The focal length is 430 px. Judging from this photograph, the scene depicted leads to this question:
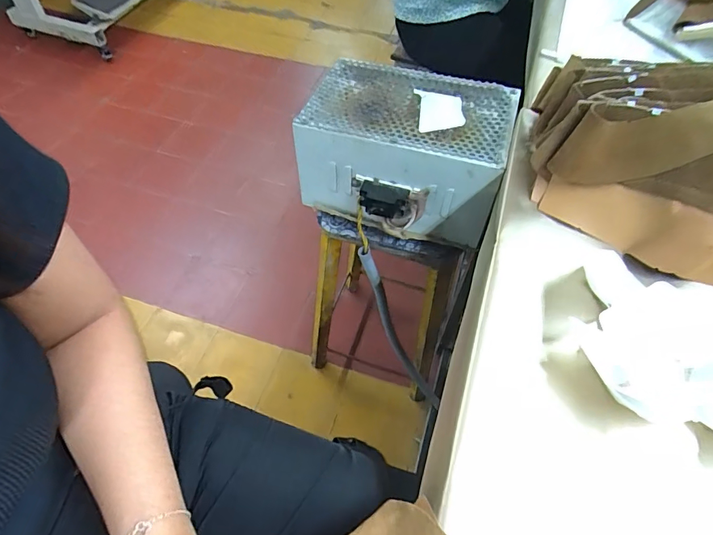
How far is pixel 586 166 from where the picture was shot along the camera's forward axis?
1.546 ft

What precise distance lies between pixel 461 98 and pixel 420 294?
2.081 ft

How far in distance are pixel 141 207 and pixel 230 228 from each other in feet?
1.162

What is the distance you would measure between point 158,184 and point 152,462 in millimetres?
1431

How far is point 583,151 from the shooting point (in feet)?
1.530

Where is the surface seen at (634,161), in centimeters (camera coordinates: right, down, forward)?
(29.4, -11.2, 44.9)

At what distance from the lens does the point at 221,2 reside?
7.561 feet

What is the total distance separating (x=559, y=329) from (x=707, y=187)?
0.649 ft

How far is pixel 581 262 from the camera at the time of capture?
1.494 feet

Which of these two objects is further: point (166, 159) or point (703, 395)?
point (166, 159)

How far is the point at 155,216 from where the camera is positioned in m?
1.466

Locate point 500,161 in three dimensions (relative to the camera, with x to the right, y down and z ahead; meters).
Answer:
(0.191, -0.141, 0.562)

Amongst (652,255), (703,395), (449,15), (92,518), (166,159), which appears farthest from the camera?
(166,159)

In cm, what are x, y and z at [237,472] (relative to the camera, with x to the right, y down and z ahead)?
(-11.7, 20.2, 42.0)

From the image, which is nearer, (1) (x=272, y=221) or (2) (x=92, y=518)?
(2) (x=92, y=518)

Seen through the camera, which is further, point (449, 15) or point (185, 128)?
point (185, 128)

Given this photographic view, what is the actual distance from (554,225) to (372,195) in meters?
0.248

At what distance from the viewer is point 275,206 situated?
1.511 metres

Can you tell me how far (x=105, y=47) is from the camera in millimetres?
1931

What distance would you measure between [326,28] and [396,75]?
164.9 centimetres

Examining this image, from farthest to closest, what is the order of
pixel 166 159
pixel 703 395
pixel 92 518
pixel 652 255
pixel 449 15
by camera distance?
pixel 166 159, pixel 449 15, pixel 652 255, pixel 703 395, pixel 92 518

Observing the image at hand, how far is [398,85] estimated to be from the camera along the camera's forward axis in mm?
679

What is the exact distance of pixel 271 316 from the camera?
1.273 metres
